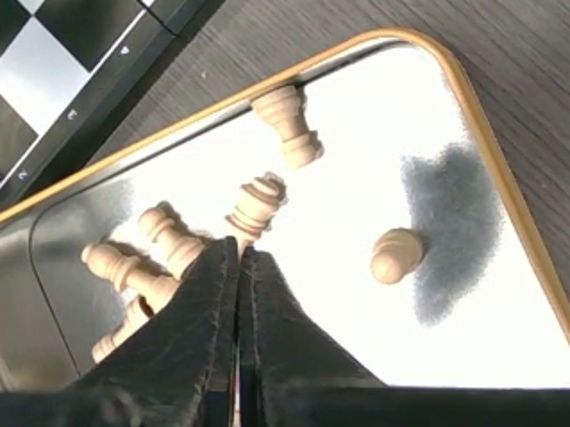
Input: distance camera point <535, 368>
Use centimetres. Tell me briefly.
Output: The range from the camera to point <535, 368> is 26.8 cm.
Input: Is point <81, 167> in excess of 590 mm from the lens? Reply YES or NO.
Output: NO
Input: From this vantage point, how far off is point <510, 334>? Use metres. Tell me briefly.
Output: From the viewpoint of this photo, point <510, 334> is 0.269 m away.
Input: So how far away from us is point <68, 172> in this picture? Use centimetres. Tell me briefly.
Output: The range from the camera to point <68, 172> is 29.4 cm.
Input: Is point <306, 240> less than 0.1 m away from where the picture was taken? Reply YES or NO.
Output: NO
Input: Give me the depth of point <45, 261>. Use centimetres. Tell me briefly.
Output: The estimated depth of point <45, 261> from the camera is 30.6 cm.
